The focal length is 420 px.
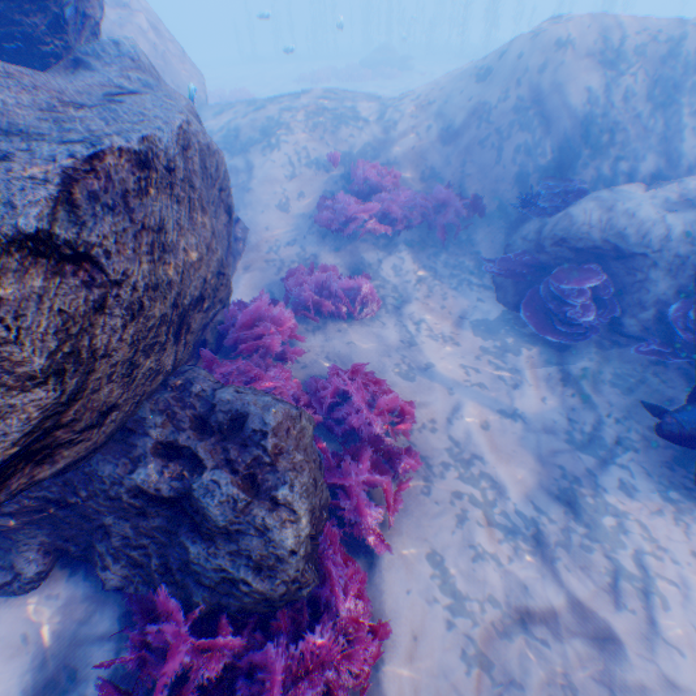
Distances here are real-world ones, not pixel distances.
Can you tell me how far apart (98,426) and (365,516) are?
255cm

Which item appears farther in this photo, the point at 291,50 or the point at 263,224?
the point at 291,50

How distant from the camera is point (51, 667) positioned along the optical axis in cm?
319

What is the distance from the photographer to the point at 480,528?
4520mm

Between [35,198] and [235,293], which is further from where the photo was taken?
[235,293]

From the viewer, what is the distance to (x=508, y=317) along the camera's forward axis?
761 cm

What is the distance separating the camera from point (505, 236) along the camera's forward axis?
351 inches

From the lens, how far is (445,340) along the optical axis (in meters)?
7.19

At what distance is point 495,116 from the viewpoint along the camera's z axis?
31.1 feet

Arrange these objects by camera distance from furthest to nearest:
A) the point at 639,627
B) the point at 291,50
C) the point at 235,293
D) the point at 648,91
the point at 291,50 > the point at 648,91 > the point at 235,293 > the point at 639,627

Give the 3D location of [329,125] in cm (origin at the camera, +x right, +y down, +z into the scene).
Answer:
(-50, -563, 1075)

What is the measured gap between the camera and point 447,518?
4.58 metres

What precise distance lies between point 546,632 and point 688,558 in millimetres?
1883

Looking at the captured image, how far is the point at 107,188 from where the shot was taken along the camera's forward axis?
9.23 ft

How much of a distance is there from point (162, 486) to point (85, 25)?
6720 mm

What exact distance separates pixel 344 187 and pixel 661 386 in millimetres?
7214

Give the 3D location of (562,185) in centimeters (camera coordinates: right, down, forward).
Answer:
(404, -305, 810)

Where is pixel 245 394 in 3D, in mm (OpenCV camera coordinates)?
(-922, 419, 3698)

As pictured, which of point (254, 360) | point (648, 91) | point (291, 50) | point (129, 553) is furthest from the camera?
point (291, 50)

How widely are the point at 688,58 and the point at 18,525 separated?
12988 mm

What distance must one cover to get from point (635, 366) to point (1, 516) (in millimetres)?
8014

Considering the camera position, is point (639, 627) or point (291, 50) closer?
point (639, 627)

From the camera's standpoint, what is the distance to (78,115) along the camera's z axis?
3.82m
